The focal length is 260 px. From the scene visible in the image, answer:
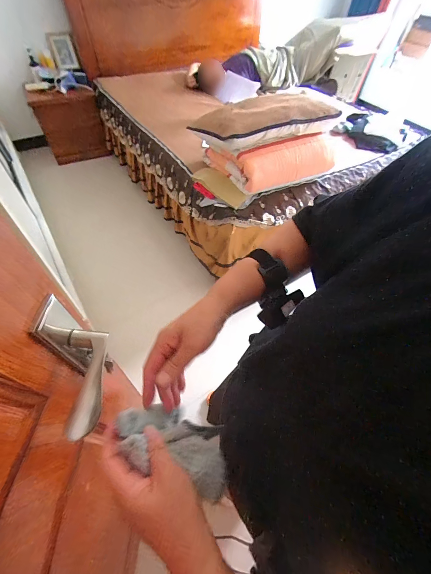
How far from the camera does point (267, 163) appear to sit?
4.056 feet

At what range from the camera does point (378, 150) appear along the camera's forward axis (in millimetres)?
1630

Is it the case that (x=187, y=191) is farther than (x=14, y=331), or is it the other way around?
(x=187, y=191)

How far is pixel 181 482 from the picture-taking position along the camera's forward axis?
25.1 cm

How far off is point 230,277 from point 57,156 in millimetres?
2463

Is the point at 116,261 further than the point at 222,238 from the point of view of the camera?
Yes

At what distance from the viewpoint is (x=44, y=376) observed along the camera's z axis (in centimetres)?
29.9

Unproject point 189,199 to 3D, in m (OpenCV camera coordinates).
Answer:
(-0.143, -0.471, 1.381)

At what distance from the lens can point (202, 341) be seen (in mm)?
303

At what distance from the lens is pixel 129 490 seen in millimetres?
234

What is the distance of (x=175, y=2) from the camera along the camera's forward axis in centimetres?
163.8

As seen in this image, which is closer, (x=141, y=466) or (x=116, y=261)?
(x=141, y=466)

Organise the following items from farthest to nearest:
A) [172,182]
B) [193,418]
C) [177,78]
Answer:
[177,78] → [172,182] → [193,418]

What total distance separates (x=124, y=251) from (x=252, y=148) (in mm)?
1013

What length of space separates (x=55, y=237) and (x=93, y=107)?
1.138m

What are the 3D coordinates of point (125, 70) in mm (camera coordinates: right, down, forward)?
(-750, -1813, 2137)

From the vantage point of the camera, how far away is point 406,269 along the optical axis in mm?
292

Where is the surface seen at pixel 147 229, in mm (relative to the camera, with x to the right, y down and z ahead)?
(-466, -395, 1744)

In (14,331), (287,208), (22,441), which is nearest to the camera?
(14,331)

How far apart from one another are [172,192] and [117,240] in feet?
1.606

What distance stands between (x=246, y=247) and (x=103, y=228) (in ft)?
3.104

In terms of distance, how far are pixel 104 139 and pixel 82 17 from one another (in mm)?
744

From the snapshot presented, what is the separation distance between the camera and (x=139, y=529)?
0.221m
